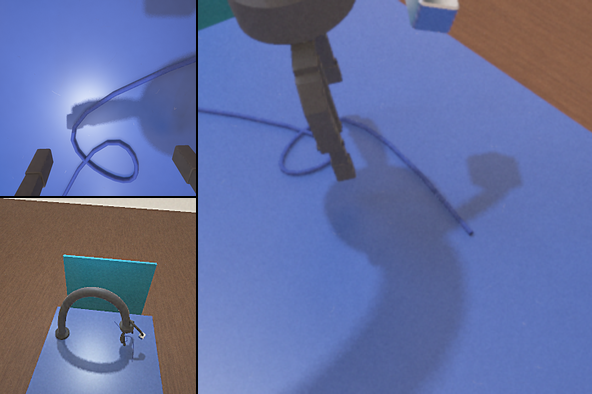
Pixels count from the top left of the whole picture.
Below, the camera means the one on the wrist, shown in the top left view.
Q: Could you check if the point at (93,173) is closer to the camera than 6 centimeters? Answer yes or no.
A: No
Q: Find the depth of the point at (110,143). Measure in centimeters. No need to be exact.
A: The range from the camera to the point at (110,143) is 13 centimeters.
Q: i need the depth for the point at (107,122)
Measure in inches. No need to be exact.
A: Measured from the camera, the point at (107,122) is 5 inches away.
